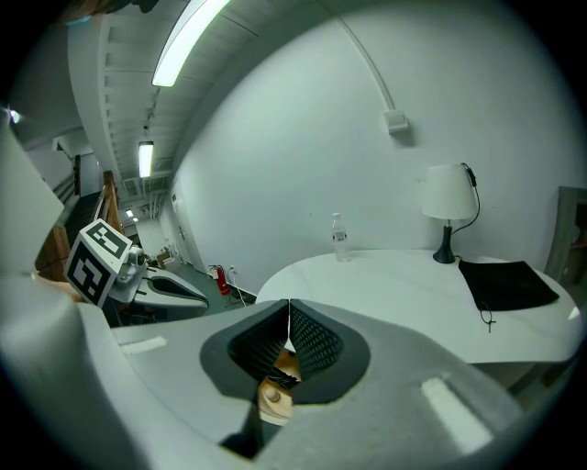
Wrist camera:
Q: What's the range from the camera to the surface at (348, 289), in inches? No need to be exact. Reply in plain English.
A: The distance from the camera to the surface at (348, 289) is 17in.
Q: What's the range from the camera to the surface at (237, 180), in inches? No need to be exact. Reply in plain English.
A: The distance from the camera to the surface at (237, 180) is 44in.
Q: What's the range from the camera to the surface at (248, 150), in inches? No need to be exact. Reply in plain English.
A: The distance from the camera to the surface at (248, 150) is 38in.
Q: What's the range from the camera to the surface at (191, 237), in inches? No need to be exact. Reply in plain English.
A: The distance from the camera to the surface at (191, 237) is 94in.
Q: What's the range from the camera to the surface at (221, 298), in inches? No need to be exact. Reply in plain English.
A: The distance from the camera to the surface at (221, 298) is 69in.
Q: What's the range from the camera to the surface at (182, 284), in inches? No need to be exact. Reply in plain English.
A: The distance from the camera to the surface at (182, 284) is 7in.
